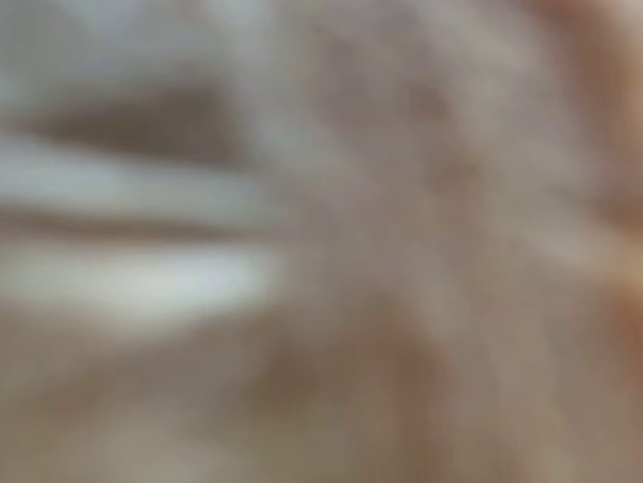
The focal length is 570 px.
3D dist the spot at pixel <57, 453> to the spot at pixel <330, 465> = 4.3 centimetres
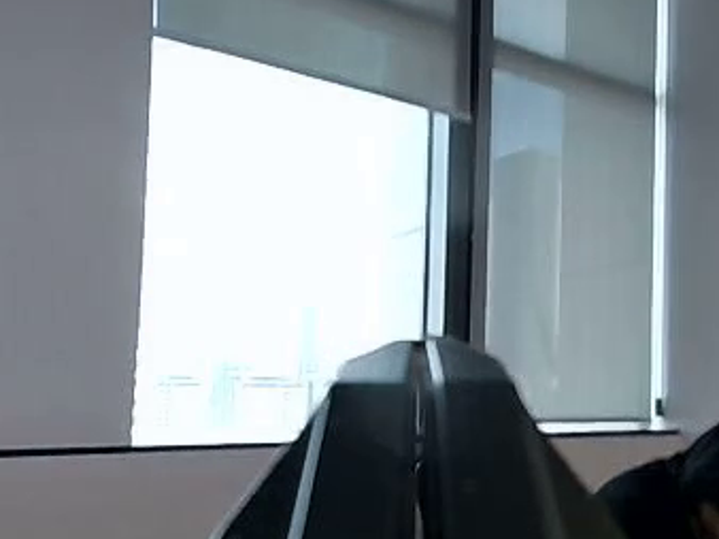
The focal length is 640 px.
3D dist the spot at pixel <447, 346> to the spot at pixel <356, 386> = 1.6 centimetres
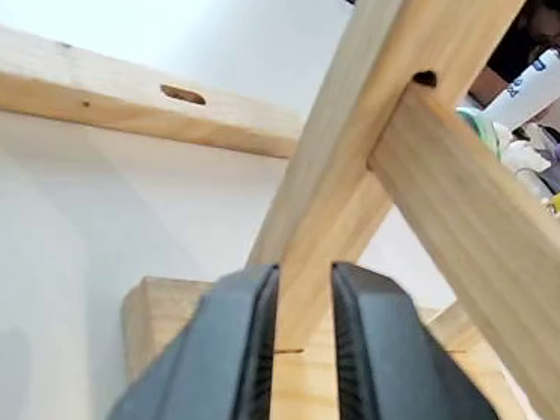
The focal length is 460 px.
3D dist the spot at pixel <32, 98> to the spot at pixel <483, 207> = 20.0 centimetres
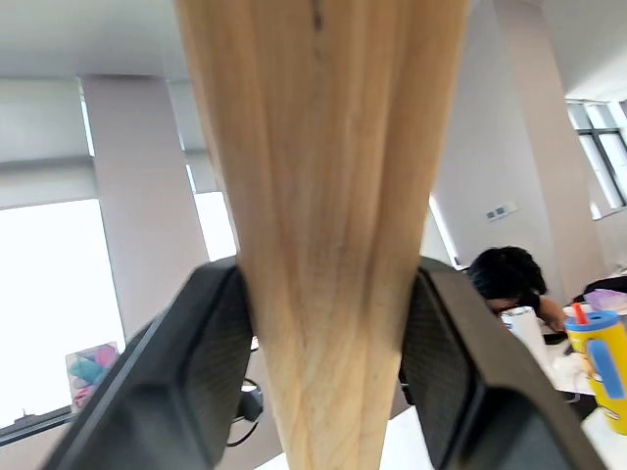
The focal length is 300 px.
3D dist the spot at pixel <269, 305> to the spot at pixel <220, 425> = 2.8 centimetres
